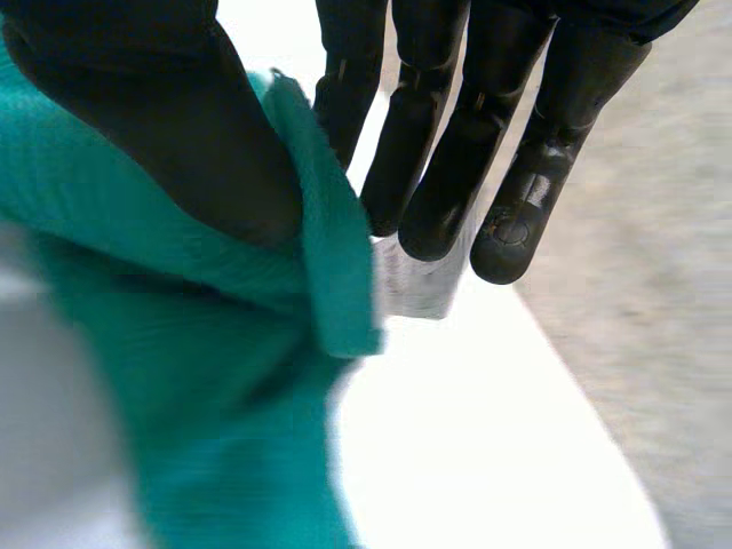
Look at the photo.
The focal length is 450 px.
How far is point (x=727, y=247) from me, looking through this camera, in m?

0.509 m from the camera.

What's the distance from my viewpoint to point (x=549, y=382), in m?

It's 0.512 m away.

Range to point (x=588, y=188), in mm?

About 567 mm.

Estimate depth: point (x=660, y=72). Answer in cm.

Around 51.8 cm.

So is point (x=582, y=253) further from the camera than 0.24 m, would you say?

yes

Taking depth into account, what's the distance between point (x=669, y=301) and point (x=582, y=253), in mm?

Just about 113 mm.

